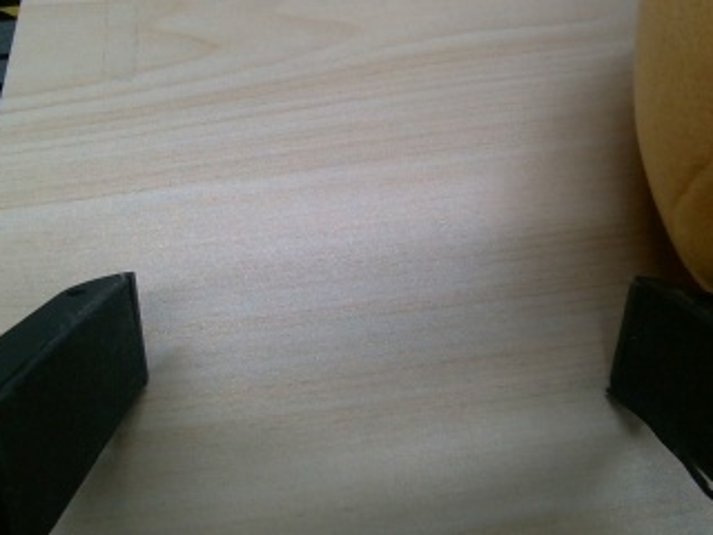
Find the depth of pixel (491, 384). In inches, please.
3.9
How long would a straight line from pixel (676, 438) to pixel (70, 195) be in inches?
5.3
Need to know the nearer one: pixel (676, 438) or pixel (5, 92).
pixel (676, 438)
